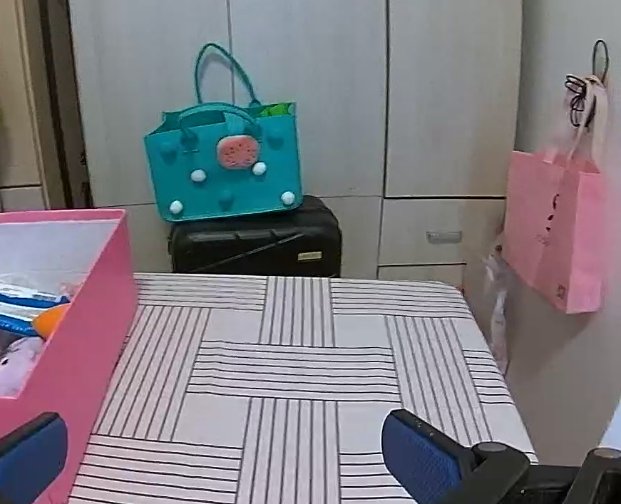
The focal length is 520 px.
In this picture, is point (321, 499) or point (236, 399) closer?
point (321, 499)

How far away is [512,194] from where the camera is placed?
113.8 cm

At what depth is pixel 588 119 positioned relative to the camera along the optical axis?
2.980 ft

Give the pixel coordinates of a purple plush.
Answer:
(13, 367)

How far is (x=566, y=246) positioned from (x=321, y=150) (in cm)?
60.3

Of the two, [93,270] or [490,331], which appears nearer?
[93,270]

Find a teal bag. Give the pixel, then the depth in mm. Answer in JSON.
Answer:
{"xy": [222, 164], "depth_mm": 1018}

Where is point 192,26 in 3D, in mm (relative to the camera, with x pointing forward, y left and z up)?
(1086, 244, 506)

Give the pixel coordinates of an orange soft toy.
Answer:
(53, 319)

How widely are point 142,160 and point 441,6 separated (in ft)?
2.612

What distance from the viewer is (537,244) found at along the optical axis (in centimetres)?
105.1

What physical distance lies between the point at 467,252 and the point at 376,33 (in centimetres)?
62.6

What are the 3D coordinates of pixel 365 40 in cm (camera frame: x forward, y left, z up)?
(115.1, -13.8, 48.3)

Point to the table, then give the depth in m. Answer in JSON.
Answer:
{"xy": [301, 376], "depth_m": 0.461}

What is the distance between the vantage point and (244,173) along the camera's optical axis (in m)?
1.065

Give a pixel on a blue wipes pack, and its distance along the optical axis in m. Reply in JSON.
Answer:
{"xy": [1, 297], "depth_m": 0.435}

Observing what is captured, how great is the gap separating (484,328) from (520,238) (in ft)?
1.040

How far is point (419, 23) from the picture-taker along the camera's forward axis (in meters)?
1.147

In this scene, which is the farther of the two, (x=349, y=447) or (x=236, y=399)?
(x=236, y=399)

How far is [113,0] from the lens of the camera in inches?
40.64

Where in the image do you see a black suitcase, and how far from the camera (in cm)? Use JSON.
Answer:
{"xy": [256, 237], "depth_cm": 107.3}

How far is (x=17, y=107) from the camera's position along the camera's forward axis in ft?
3.924

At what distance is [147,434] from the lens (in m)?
0.381
